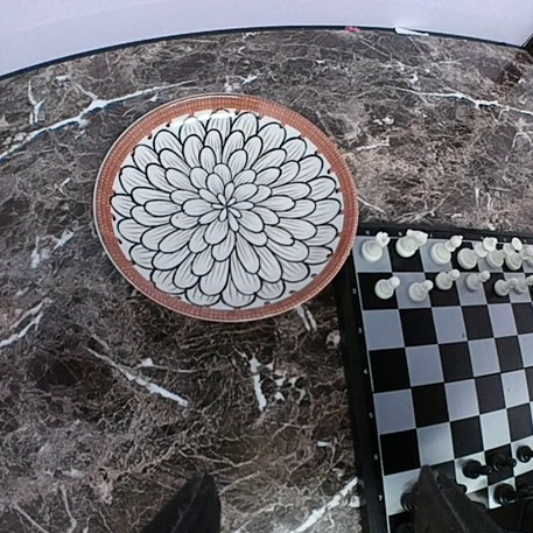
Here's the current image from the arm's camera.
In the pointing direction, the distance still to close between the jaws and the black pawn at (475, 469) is 13 cm.
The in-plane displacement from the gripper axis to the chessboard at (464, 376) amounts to 13 cm to the right and 11 cm down.
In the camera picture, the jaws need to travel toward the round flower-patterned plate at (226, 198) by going up.
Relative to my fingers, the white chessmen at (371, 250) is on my right.
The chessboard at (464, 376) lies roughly 26 cm from the fingertips.
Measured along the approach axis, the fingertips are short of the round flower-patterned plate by 26 cm.
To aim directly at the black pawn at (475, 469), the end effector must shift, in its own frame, down.
